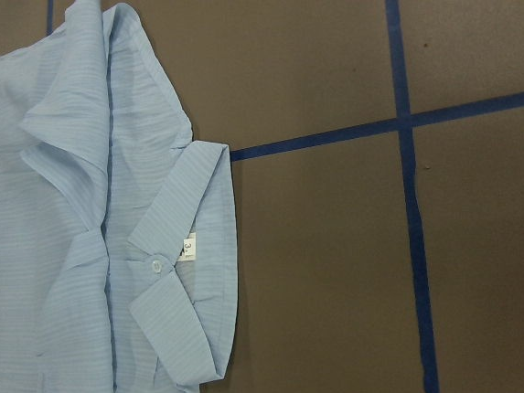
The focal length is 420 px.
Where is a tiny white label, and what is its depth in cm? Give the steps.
Position in the image: (187, 246)
Edge pixels: (187, 237), (187, 260)
Size in the image = 260 - 237 = 23 px
Physical size ≈ 2.2 cm
Distance from the camera = focal length · physical size / size in the image = 420 · 2.2 / 23 = 40.2 cm
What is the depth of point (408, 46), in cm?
32.6
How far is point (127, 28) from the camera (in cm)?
46.1
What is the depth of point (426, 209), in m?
0.30
